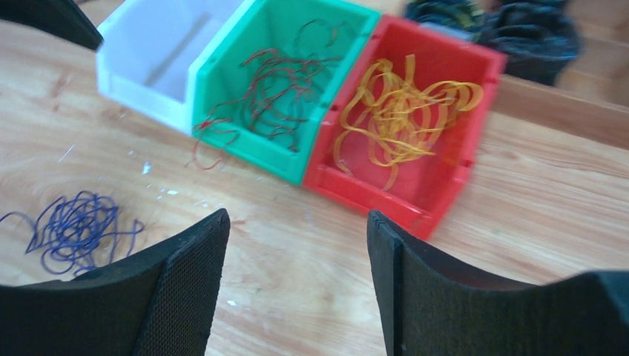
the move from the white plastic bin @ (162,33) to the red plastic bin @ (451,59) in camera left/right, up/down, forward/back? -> Right: 30.7 cm; down: 5.5 cm; back: 6.7 cm.
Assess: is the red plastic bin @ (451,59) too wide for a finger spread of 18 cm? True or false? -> False.
